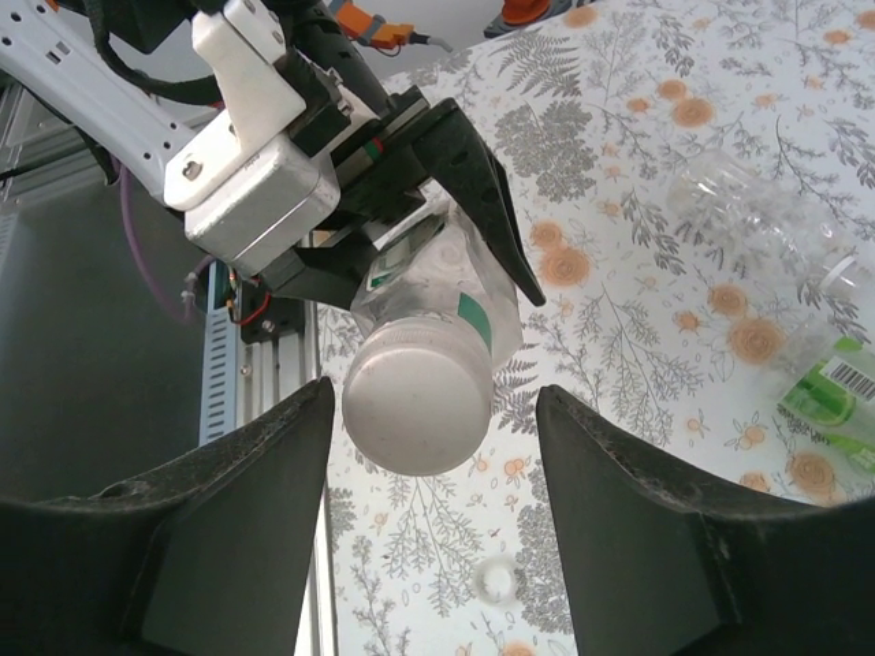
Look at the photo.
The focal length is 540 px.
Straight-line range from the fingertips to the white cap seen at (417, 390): 1.4 centimeters.
